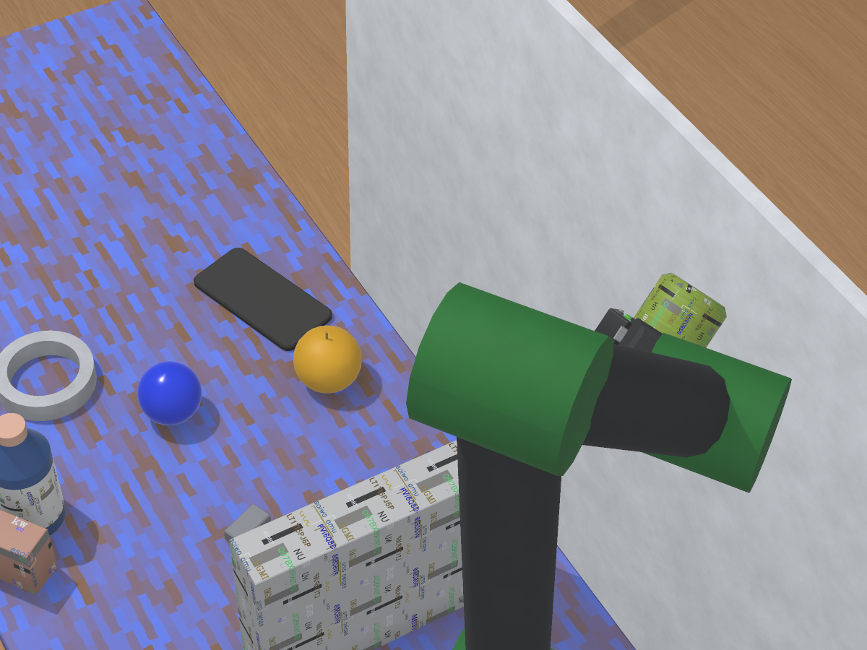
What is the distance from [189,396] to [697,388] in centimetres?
75.4

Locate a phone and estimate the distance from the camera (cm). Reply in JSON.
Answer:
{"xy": [262, 298], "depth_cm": 182.0}

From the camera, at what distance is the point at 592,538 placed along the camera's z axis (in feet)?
7.721

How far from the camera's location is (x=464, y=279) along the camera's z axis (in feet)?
7.907

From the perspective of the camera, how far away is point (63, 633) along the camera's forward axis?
5.064ft

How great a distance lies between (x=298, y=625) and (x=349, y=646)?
0.092m

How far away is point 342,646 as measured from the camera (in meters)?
1.504

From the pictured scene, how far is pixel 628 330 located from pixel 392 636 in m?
0.414

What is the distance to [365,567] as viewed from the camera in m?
1.426

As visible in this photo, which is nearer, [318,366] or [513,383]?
[513,383]

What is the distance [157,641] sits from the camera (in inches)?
60.64

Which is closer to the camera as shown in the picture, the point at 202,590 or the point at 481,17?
the point at 202,590

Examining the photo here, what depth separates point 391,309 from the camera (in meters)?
2.739

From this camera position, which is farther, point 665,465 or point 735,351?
point 665,465

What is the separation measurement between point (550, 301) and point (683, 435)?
114.2cm

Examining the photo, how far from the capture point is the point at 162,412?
65.66 inches

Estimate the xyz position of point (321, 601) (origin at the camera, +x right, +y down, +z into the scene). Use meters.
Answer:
(-0.098, 0.243, 1.429)

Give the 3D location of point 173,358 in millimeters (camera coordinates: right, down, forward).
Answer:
(-282, 36, 1770)
